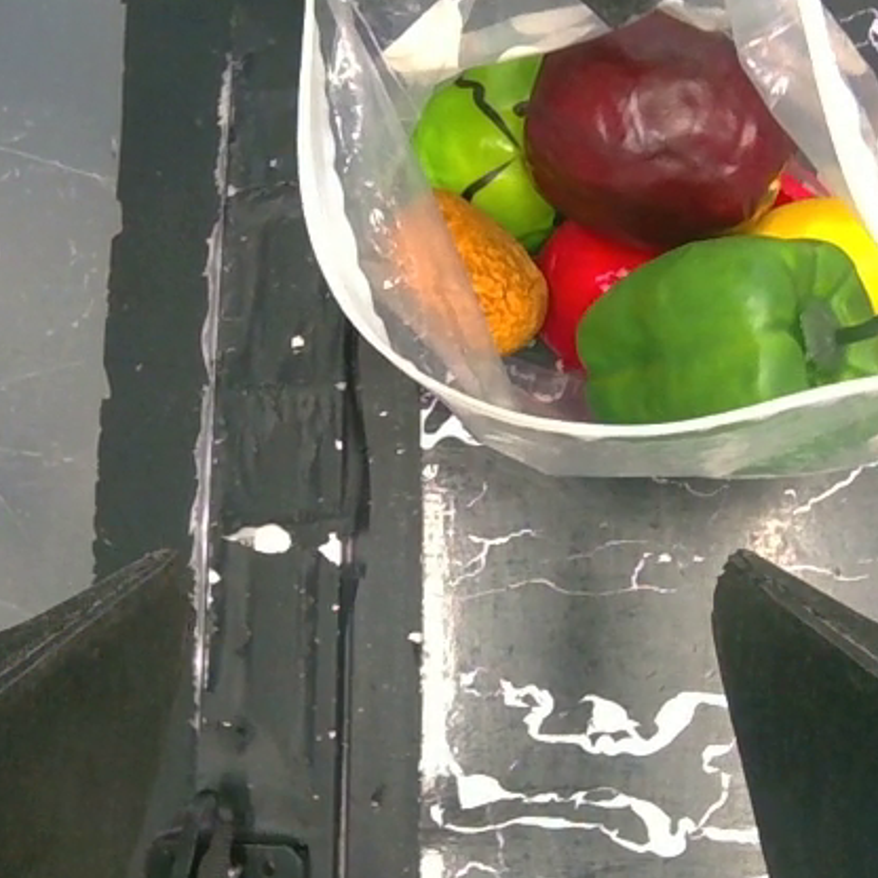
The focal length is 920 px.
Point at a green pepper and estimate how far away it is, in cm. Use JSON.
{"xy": [737, 323], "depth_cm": 23.9}
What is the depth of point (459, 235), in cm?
31.2
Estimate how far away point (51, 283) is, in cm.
44.4
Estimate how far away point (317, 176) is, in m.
0.209
